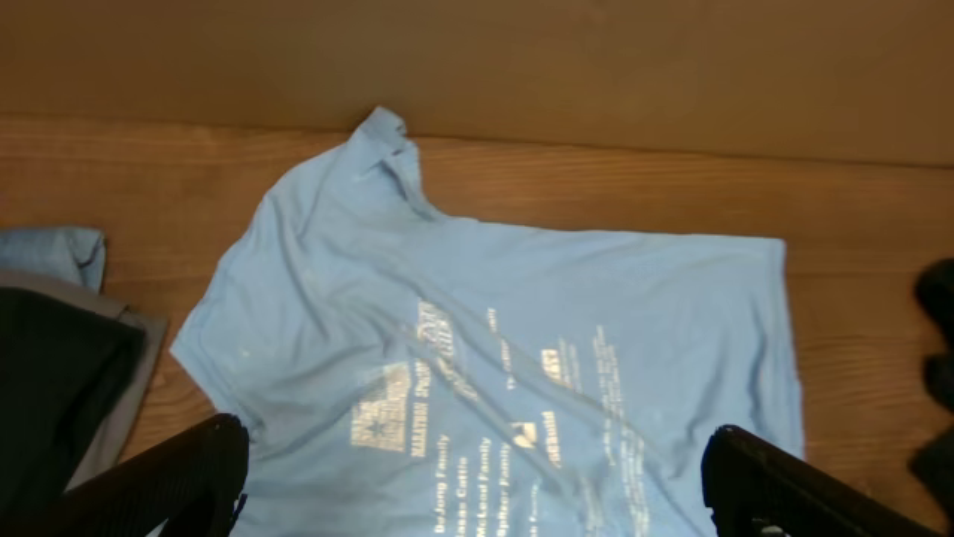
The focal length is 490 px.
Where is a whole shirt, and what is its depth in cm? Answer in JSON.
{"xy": [492, 343], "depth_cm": 49.4}
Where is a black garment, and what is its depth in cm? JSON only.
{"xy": [54, 396], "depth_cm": 31.6}
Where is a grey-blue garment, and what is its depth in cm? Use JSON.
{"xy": [55, 255], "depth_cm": 37.8}
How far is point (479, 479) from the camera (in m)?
0.454
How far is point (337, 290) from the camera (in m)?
0.472
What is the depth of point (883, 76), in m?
0.518
